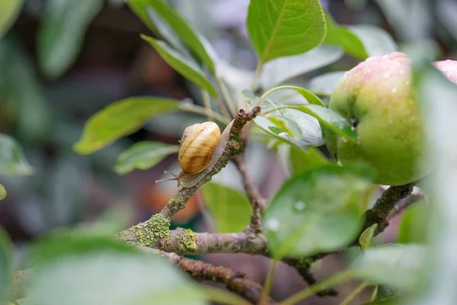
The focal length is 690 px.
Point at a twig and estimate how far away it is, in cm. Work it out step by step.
Position in the image: (201, 242)
Opposite edges: (117, 235), (265, 246)
Apparent size = sqrt((265 - 117)^2 + (246 - 235)^2) = 148 px
True size ≈ 7.3 cm
Depth = focal length * true size / apparent size = 690 * 7.3 / 148 = 34.0 cm
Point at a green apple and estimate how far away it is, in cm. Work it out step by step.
Position in the image: (380, 119)
Opposite edges: (369, 58), (392, 184)
Apparent size = sqrt((392 - 369)^2 + (184 - 58)^2) = 128 px
True size ≈ 5.2 cm
Depth = focal length * true size / apparent size = 690 * 5.2 / 128 = 28.0 cm
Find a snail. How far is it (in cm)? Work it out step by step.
Position in the image: (199, 152)
Opposite edges: (178, 185), (232, 120)
Apparent size = sqrt((232 - 178)^2 + (185 - 120)^2) = 85 px
True size ≈ 4.1 cm
Depth = focal length * true size / apparent size = 690 * 4.1 / 85 = 33.3 cm
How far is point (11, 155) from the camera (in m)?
0.425
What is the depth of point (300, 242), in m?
0.258
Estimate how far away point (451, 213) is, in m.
0.213
